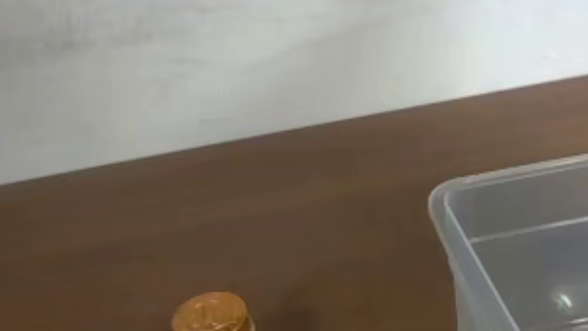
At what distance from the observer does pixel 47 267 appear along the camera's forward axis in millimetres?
483

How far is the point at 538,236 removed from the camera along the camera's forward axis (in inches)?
12.50

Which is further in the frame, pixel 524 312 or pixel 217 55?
pixel 217 55

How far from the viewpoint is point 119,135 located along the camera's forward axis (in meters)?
0.630

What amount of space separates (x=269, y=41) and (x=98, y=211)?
22.0 centimetres

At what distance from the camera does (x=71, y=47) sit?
58.8 cm

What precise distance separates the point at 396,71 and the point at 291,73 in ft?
0.337

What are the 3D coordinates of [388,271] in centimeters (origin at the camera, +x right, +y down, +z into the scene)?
(6.2, 7.0, 41.1)

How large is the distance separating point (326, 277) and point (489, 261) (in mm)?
127

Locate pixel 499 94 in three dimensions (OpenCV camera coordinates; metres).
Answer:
(0.205, -0.070, 0.638)

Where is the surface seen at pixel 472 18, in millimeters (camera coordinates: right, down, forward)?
(168, -138, 609)

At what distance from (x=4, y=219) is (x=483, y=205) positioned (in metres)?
0.440

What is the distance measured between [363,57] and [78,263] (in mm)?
322

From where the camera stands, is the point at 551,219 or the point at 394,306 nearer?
the point at 551,219

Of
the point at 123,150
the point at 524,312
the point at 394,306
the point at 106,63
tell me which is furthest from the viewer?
the point at 123,150

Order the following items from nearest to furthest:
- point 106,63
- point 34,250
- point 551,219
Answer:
point 551,219, point 34,250, point 106,63

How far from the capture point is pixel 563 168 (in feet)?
0.996

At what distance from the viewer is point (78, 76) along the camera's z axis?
601mm

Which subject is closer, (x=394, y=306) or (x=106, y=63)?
(x=394, y=306)

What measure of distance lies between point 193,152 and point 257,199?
134mm

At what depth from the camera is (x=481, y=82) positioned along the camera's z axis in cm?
63.8

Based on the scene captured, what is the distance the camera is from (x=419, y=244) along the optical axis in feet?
1.417

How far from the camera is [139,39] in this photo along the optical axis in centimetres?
59.0
